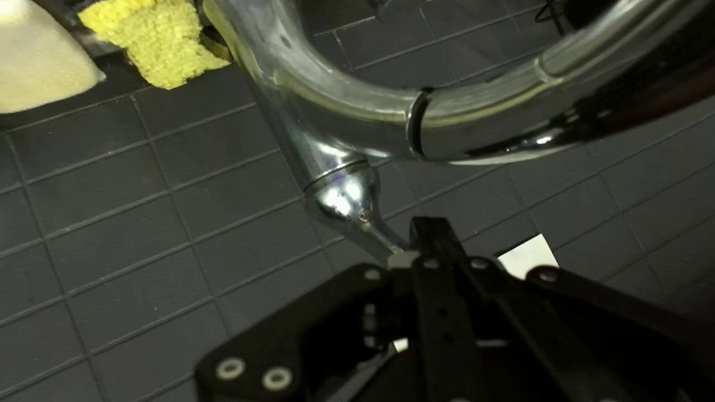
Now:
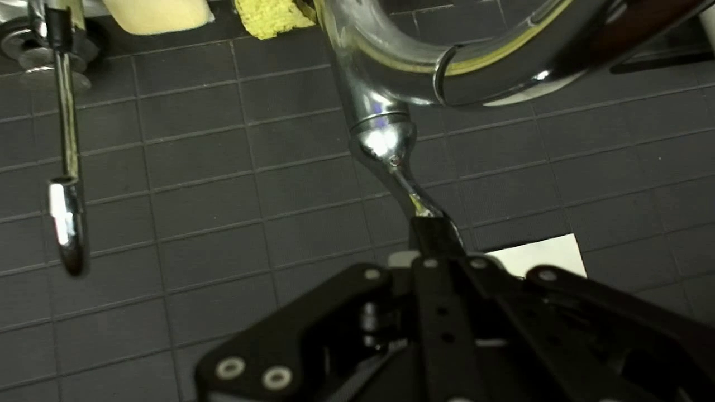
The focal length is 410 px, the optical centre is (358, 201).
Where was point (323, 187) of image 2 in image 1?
[276, 243]
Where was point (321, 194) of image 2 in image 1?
[276, 251]
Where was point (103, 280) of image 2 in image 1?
out of view
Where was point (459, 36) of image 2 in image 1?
[386, 52]
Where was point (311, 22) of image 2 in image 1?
[226, 62]
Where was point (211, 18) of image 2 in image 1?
[101, 76]
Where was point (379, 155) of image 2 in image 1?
[345, 213]
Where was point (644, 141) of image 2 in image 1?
hidden
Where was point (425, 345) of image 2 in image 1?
on the gripper
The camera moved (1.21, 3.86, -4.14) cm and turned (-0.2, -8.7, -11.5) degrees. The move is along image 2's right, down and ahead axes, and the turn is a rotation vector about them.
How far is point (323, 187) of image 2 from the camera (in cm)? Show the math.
Match in image 1: (276, 243)
Lens distortion: small
Corrected for the turn = (276, 243) rotated by (0.2, 8.7, 11.5) degrees = (333, 230)
Disparity in y = 230 - 187 = 43 px
Pixels from centre = 230 - 201 = 29 px
Depth = (focal length * move down - pixels from centre * move ahead) / disparity = (410 * 3.86 - 29 * (-4.14)) / 43 = (1582.6 - (-120.06)) / 43 = 1702.66 / 43 = 39.6 cm
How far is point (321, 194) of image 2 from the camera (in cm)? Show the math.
Match in image 1: (276, 251)
Lens distortion: small
Corrected for the turn = (276, 251) rotated by (0.2, 8.7, 11.5) degrees = (331, 238)
Disparity in y = 238 - 194 = 44 px
Pixels from centre = 238 - 201 = 37 px
Depth = (focal length * move down - pixels from centre * move ahead) / disparity = (410 * 3.86 - 37 * (-4.14)) / 44 = (1582.6 - (-153.18)) / 44 = 1735.78 / 44 = 39.4 cm
